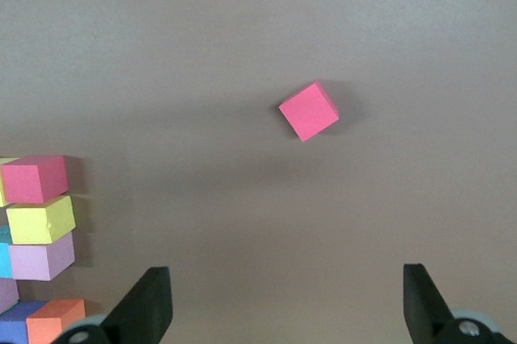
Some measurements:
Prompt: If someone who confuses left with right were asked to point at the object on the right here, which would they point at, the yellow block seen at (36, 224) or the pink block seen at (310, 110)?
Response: the yellow block

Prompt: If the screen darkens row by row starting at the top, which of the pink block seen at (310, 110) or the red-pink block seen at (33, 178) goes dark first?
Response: the pink block

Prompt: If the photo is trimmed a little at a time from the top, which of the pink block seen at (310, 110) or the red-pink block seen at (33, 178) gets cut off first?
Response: the pink block

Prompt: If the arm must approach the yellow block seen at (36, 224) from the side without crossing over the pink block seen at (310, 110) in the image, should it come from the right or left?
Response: left

